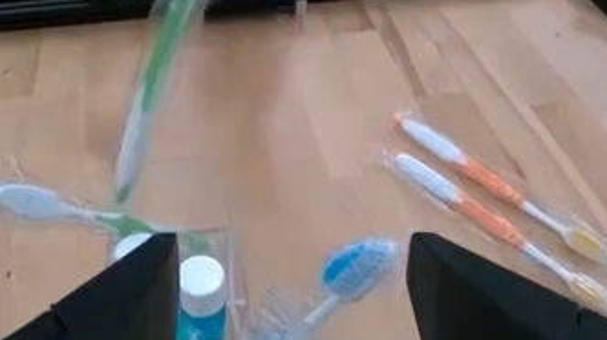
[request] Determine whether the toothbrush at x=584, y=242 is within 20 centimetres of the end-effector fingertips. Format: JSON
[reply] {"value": false}
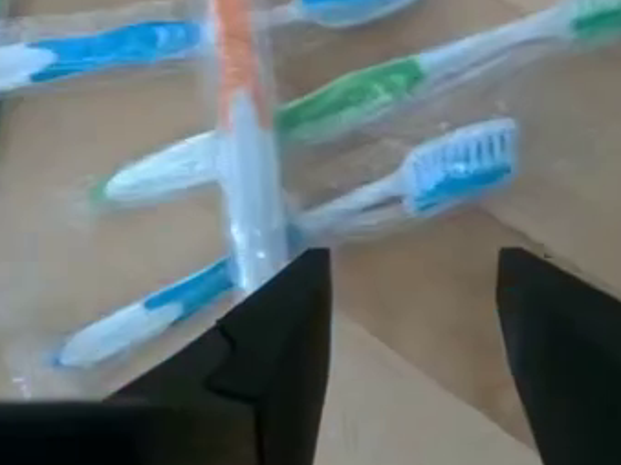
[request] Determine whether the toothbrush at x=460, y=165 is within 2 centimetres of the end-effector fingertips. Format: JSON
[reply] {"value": false}
